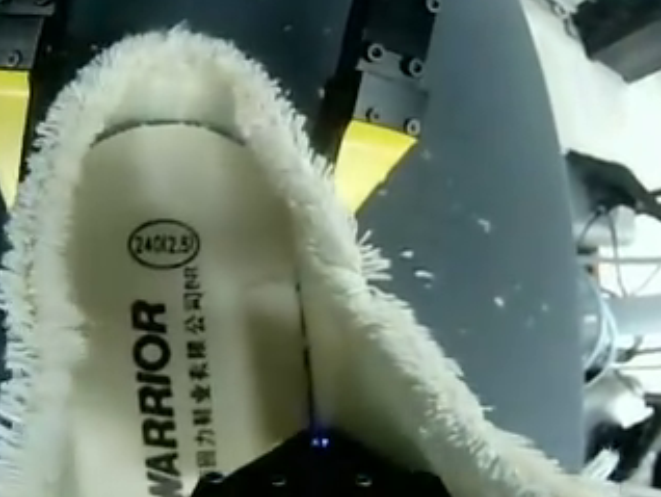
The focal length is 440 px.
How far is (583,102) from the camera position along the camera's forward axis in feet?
5.20

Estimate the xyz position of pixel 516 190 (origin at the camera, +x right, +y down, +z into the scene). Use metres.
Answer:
(0.088, -0.028, 0.194)

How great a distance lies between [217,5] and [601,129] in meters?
1.98

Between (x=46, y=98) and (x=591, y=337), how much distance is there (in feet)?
3.21

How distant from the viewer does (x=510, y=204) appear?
189 mm

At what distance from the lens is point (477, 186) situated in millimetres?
181

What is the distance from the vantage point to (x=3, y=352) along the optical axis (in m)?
0.10

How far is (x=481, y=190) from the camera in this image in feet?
0.60

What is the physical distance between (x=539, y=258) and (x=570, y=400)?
0.245 ft

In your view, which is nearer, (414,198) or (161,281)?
(161,281)

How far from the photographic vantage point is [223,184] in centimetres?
10.6

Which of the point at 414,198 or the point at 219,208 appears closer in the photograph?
the point at 219,208

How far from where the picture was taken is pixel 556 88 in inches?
58.92

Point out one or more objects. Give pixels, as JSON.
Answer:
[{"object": "insole", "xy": [169, 371]}]

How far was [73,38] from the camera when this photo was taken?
0.12m

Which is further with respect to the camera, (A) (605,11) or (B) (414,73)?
(A) (605,11)

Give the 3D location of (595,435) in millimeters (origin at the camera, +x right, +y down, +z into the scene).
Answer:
(616, 416, 812)

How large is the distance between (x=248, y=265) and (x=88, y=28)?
0.335ft
